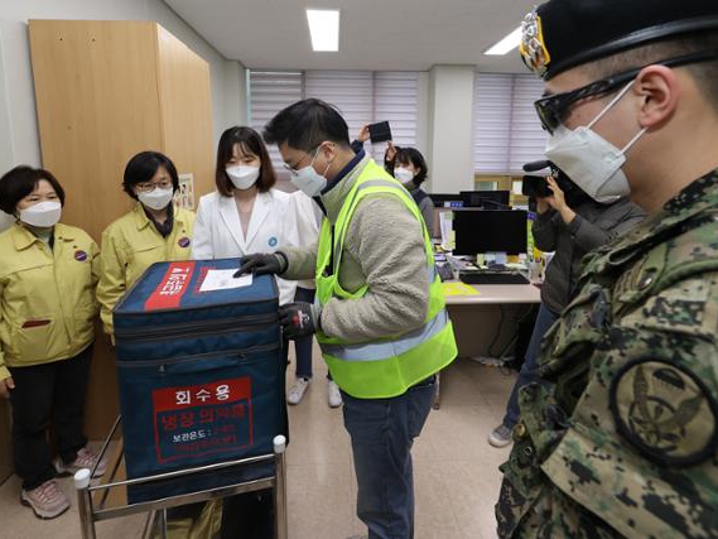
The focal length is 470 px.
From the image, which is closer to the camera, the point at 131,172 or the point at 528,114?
the point at 131,172

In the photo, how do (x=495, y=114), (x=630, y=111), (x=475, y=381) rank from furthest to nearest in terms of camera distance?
(x=495, y=114) > (x=475, y=381) > (x=630, y=111)

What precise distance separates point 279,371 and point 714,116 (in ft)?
2.89

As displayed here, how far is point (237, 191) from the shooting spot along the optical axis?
2294 millimetres

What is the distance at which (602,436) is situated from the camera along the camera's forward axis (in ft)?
1.75

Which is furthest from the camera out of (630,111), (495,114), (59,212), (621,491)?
(495,114)

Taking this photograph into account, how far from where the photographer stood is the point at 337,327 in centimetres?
119

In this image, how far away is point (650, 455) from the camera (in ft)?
1.60

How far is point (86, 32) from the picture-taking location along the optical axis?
2.18 meters

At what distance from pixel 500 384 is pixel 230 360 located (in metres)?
2.61

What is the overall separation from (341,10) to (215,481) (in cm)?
416

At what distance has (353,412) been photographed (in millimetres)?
1344

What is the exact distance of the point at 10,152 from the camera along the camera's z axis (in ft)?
6.93

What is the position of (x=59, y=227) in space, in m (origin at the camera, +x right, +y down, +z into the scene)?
(-1.34, -0.19, 2.11)

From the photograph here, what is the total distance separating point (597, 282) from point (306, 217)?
2.01 metres

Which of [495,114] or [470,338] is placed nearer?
[470,338]

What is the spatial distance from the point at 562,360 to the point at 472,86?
255 inches

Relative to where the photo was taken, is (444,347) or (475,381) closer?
(444,347)

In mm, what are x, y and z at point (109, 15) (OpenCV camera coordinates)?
(-1579, -1602, 2970)

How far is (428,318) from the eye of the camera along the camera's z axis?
1324mm

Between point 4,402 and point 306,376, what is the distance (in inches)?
61.8

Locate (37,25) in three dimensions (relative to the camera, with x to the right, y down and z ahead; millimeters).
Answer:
(-1469, -1112, 2146)

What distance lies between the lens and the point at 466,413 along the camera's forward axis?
2825 millimetres
